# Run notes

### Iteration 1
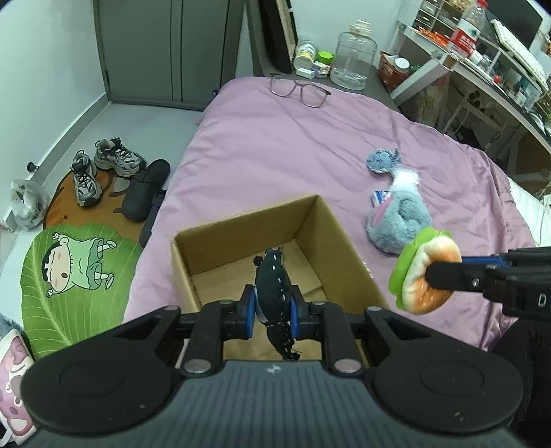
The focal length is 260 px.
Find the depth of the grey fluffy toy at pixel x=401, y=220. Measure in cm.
Roughly 31 centimetres from the viewpoint.
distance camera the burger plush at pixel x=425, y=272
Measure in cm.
About 14 centimetres.
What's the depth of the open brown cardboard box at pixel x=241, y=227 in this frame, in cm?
The depth is 25 centimetres.
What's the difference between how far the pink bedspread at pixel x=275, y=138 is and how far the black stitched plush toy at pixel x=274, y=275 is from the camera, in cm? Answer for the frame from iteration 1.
That's about 31 centimetres.
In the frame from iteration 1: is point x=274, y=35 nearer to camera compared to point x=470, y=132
Yes.

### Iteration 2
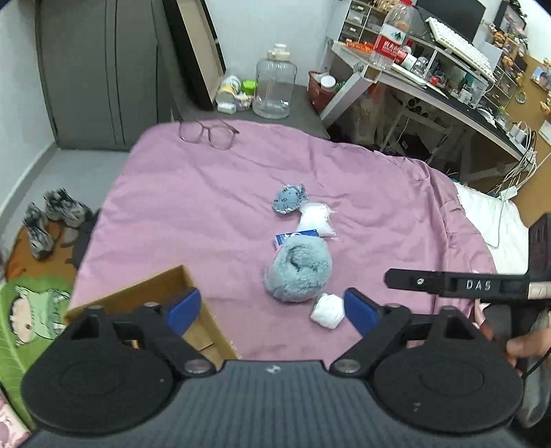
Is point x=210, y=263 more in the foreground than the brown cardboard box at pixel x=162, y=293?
No.
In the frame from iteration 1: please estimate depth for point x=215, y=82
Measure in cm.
108 centimetres, roughly.
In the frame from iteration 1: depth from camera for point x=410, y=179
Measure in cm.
It's 41 centimetres away.
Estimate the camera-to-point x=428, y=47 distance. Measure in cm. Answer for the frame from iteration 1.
Roughly 49 centimetres.
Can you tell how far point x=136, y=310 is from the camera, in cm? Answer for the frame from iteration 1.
25 centimetres, roughly.
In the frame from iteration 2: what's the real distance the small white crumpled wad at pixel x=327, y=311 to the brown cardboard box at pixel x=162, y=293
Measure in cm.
Straight line: 21 centimetres.
